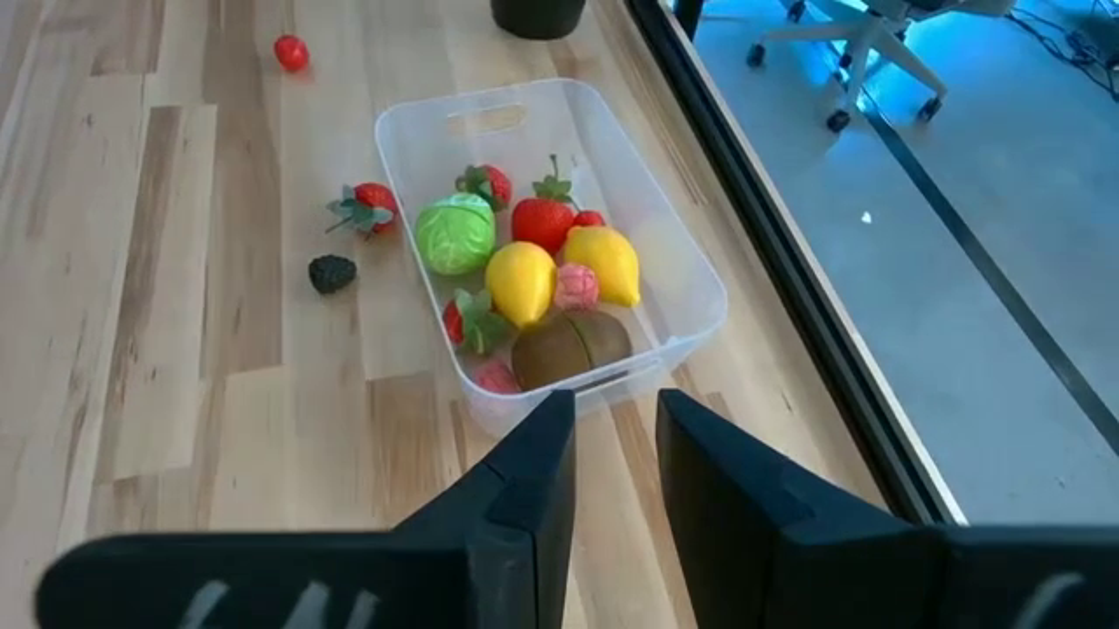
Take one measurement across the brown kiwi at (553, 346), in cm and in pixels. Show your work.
Physical size ~ 6.4 cm
Edge pixels: (511, 362), (620, 323)
Apparent size = sqrt((620 - 511)**2 + (362 - 323)**2) = 116 px
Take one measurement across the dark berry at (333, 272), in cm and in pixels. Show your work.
Physical size ~ 2.8 cm
Edge pixels: (309, 280), (356, 265)
Apparent size = sqrt((356 - 309)**2 + (280 - 265)**2) = 49 px
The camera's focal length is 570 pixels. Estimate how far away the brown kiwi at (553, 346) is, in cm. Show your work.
Distance = focal length * physical size / apparent size = 570 * 6.4 / 116 = 31.4 cm
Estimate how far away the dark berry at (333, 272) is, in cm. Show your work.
Distance = focal length * physical size / apparent size = 570 * 2.8 / 49 = 32.6 cm
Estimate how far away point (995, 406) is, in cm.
136.6
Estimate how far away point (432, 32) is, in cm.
49.0
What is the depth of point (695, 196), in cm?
42.6
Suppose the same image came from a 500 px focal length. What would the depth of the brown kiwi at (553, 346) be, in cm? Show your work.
Distance = focal length * physical size / apparent size = 500 * 6.4 / 116 = 27.6 cm
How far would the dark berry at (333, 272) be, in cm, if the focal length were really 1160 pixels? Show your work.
Distance = focal length * physical size / apparent size = 1160 * 2.8 / 49 = 66.3 cm
